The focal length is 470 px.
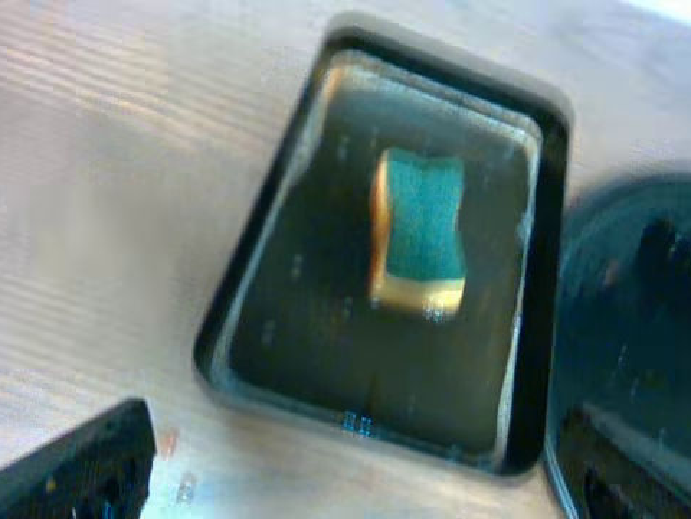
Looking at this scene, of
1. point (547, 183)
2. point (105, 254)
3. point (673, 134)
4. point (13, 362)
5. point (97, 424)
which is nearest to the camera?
point (97, 424)

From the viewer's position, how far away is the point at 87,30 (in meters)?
0.33

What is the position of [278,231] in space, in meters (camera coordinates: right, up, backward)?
(-0.041, 0.017, -0.292)

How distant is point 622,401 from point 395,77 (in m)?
0.27

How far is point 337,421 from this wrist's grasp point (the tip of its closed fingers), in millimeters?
170

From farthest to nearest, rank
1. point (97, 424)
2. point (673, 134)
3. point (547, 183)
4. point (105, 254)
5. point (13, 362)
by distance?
point (673, 134), point (547, 183), point (105, 254), point (13, 362), point (97, 424)

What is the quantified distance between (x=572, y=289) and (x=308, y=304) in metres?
0.18

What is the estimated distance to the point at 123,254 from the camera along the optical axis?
0.28 metres

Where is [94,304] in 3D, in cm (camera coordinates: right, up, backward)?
(-13.9, -2.5, -26.0)

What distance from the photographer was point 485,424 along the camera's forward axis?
0.27 m

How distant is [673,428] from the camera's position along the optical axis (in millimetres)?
293

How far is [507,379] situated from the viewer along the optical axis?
285 mm

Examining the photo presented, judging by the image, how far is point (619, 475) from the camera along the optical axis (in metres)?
0.07

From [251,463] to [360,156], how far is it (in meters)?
0.21

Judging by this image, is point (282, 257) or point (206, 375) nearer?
point (206, 375)

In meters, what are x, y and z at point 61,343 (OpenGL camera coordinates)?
(-0.151, -0.045, -0.249)

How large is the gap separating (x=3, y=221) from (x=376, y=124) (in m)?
0.24

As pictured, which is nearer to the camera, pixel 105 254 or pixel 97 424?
pixel 97 424

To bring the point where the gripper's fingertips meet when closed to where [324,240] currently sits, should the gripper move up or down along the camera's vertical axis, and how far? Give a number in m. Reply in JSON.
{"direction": "up", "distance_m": 0.046}

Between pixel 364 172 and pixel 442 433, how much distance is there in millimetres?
175

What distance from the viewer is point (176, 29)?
349 mm

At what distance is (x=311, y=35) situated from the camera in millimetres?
374

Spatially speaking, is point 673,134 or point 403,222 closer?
point 403,222

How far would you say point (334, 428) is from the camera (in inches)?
10.03

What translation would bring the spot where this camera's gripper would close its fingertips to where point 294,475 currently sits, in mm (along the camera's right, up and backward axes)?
(-28, -79, -150)

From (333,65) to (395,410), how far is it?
0.24 metres

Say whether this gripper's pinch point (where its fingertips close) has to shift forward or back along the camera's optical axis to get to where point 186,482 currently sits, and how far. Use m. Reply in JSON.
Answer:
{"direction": "forward", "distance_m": 0.139}
